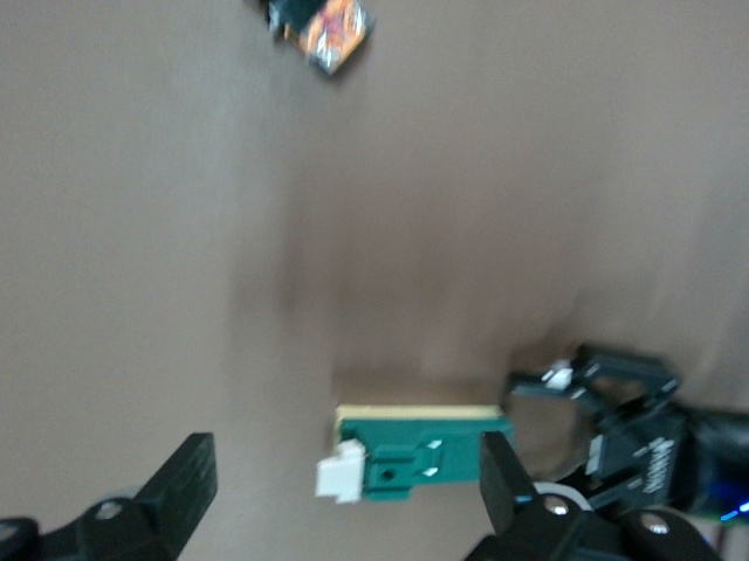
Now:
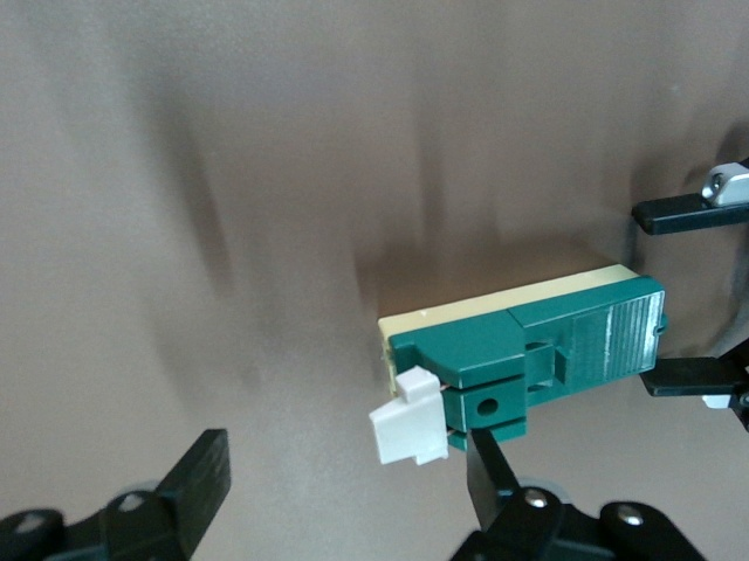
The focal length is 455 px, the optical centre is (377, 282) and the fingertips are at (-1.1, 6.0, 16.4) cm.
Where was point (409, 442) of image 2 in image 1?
[337, 485]
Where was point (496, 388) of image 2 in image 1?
[397, 465]
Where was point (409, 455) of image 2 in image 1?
[335, 493]
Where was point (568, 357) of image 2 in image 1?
[445, 456]
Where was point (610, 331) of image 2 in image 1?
[474, 446]
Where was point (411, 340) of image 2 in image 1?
[354, 423]
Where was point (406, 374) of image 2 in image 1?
[346, 442]
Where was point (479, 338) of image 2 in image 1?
[393, 431]
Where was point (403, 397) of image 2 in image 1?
[340, 456]
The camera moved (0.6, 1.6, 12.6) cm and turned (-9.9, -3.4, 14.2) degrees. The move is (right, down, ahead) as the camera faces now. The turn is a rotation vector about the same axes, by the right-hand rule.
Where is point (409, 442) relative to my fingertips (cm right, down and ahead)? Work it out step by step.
Same point in image 1: (337, 485)
Lens distortion: small
Without the rotation = (337, 485) rotated by (9.9, 3.4, -14.2) degrees = (404, 397)
Shift in y = 397 - 442 = -45 px
Pixels from centre = 397 - 282 = 115 px
Depth = (focal length * move down - pixels from centre * move ahead) / shift = (455 * 1.6 - 115 * 12.6) / (-45) = (728 - 1449) / (-45) = -721 / (-45) = 16.0 cm
Right of the camera = (x - centre x) * depth / focal length = (409 - 377) * 16.0 / 455 = 1.1 cm
Down from the camera = (y - centre y) * depth / focal length = (442 - 282) * 16.0 / 455 = 5.6 cm
Offset = (right, down, depth) - fingertips = (1.1, 5.6, 16.0) - (-1.1, 6.0, 16.4) = (2.2, -0.4, -0.4) cm
Between the fingers? maybe
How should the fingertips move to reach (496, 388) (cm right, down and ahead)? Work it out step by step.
Same point in image 1: (397, 465)
Lens distortion: small
Without the rotation = (397, 465) rotated by (9.9, 3.4, -14.2) degrees = (455, 367)
Shift in x = 455 - 496 = -41 px
Pixels from centre = 455 - 377 = 78 px
Depth = (focal length * move right - pixels from centre * move ahead) / shift = (455 * 0.6 - 78 * 12.6) / (-41) = (273 - 982.8) / (-41) = -709.8 / (-41) = 17.3 cm
Right of the camera = (x - centre x) * depth / focal length = (496 - 377) * 17.3 / 455 = 4.5 cm
Down from the camera = (y - centre y) * depth / focal length = (388 - 282) * 17.3 / 455 = 4.0 cm
Offset = (right, down, depth) - fingertips = (4.5, 4.0, 17.3) - (-1.1, 6.0, 16.4) = (5.6, -2.0, 0.9) cm
Between the fingers? no
